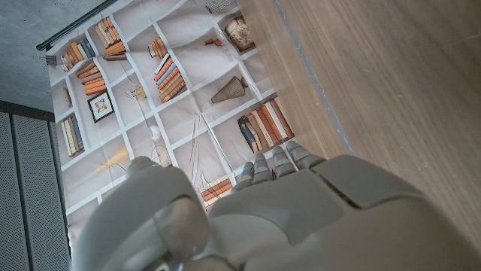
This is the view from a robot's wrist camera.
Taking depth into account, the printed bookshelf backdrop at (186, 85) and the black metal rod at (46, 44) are 769 mm apart.
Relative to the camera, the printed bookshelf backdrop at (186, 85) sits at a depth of 621 mm.
